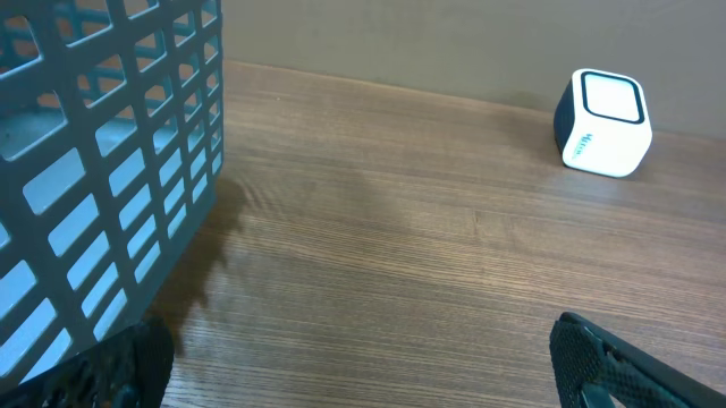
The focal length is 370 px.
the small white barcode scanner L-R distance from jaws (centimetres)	right by 27.9
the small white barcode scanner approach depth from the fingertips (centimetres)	34.7
